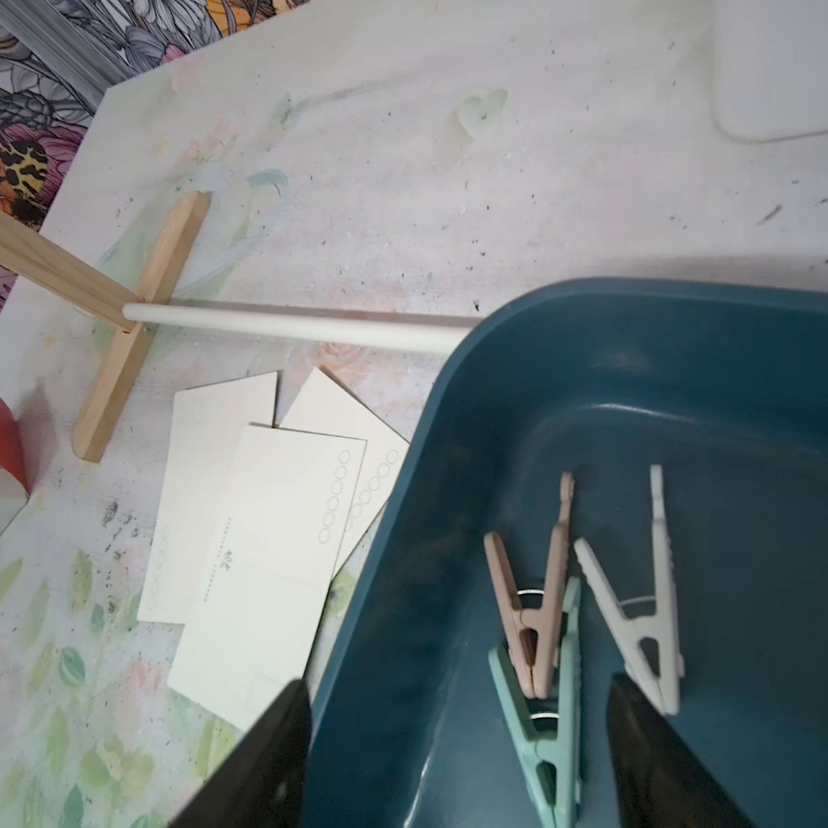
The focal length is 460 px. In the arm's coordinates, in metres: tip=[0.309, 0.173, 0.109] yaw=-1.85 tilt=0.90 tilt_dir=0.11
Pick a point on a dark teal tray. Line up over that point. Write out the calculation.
Dark teal tray: at (736, 323)
Spot straight below the gripper: (565, 660)
Gap right in the picture ≈ 0.068 m
Gap up in the picture ≈ 0.089 m
Picture right, in the arm's axes = (cos(yaw), sin(yaw)) = (cos(-1.85), sin(-1.85)) = (-0.276, -0.961)
Picture up, in the arm's axes = (-sin(yaw), cos(yaw)) = (0.961, -0.276)
Move = gap right * picture right + gap up * picture up = 0.068 * (-0.276, -0.961) + 0.089 * (0.961, -0.276) = (0.067, -0.090) m
Target = tip + move = (0.309, 0.173) + (0.067, -0.090) = (0.376, 0.083) m
Length of the move = sqrt(0.067^2 + (-0.090)^2) = 0.112 m
Already lined up (within 0.02 m)? 0.112 >= 0.02, so no
